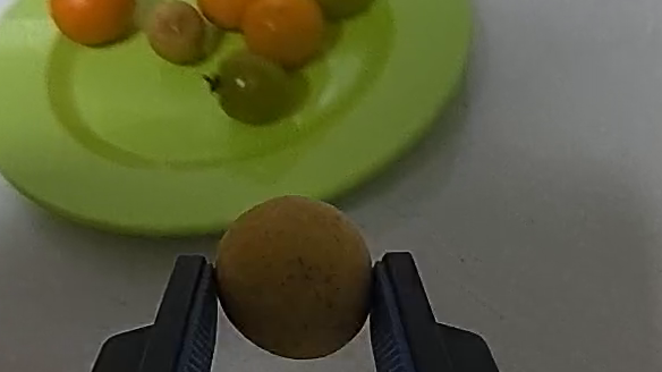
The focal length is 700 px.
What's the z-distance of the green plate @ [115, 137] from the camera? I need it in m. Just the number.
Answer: 0.271
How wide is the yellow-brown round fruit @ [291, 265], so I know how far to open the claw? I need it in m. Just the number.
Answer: 0.026
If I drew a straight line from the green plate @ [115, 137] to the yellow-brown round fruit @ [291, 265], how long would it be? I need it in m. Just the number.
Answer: 0.177
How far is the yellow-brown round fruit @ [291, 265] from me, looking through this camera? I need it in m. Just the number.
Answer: 0.109
